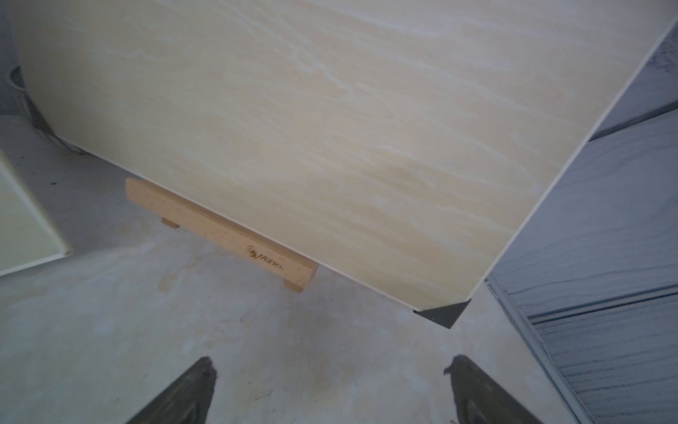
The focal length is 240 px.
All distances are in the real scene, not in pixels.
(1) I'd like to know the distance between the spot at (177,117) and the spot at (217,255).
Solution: 4.9 inches
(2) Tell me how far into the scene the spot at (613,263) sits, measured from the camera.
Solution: 10.1 inches
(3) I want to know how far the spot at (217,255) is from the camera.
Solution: 9.8 inches
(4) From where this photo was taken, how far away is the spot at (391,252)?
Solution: 7.6 inches
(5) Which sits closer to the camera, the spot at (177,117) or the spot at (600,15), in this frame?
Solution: The spot at (600,15)
